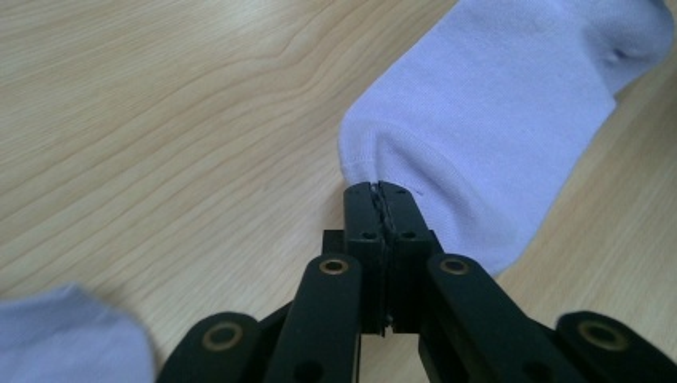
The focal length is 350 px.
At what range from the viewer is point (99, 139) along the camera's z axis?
16.0 cm

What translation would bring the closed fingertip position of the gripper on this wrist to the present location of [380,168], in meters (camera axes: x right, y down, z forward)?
(0.005, -0.016, 0.008)

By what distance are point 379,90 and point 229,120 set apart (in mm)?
81

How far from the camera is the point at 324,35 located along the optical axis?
0.203 metres

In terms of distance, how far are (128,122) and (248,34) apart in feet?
0.267

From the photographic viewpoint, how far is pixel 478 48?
0.455 ft

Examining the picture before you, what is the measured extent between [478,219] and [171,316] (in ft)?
0.390

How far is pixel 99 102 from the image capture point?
16.8cm

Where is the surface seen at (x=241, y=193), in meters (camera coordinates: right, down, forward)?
(-0.044, 0.001, 0.157)

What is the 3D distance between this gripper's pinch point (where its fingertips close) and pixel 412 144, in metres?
0.030

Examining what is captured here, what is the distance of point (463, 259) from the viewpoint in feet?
0.243

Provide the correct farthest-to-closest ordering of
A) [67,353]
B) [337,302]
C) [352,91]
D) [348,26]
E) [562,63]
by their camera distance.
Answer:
[348,26] → [352,91] → [562,63] → [67,353] → [337,302]

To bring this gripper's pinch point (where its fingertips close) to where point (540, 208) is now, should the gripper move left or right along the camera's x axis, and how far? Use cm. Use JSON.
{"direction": "right", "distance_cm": 6.3}

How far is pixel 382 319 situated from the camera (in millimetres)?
81

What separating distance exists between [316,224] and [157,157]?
0.080 m

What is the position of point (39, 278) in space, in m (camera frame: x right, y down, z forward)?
(-0.117, 0.034, 0.134)

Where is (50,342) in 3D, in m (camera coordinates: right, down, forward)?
(-0.101, 0.053, 0.120)

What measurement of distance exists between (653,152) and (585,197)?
0.188ft

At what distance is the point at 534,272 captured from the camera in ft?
0.515

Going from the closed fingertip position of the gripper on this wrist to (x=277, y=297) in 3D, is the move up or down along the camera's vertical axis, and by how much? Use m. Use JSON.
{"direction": "down", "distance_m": 0.035}

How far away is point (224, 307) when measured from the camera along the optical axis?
0.137 m

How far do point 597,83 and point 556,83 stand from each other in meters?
0.024

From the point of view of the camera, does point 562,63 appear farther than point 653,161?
No

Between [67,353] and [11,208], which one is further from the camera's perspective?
[11,208]

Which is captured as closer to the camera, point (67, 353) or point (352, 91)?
point (67, 353)

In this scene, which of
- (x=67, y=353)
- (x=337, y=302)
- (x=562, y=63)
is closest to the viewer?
(x=337, y=302)

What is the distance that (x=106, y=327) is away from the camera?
12.6 centimetres
